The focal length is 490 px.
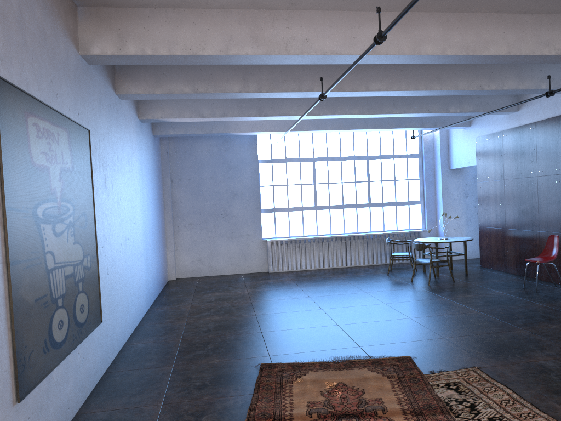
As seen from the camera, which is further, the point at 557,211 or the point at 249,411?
the point at 557,211

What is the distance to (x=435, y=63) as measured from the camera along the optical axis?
6.16 meters

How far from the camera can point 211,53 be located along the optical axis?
17.6ft

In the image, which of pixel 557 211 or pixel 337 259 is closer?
pixel 557 211

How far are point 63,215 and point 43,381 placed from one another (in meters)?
1.41

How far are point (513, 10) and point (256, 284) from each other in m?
7.36

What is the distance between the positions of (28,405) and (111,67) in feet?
16.0

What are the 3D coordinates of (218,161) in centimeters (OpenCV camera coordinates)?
(-216, -156, 1266)

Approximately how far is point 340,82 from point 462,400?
16.5 ft

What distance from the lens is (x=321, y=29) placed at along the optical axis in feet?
18.2

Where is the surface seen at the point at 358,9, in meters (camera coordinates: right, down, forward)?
(0.66, -2.43, 5.58)

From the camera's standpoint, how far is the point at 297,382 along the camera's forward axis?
15.5ft

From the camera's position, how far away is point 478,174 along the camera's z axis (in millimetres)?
11814

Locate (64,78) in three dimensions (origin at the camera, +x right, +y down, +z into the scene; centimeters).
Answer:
(-223, -134, 456)

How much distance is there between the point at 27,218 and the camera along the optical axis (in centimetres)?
346

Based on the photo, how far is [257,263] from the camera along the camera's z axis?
12907mm

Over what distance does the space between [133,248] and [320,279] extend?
4.83m

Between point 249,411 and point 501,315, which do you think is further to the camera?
point 501,315

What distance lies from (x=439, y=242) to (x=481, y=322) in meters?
3.98

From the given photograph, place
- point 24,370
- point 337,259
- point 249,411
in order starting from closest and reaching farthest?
point 24,370 → point 249,411 → point 337,259

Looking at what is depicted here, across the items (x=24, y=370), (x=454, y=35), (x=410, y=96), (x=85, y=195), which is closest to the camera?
(x=24, y=370)

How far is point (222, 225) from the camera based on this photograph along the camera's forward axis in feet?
41.7

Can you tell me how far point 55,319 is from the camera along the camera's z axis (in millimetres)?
3905
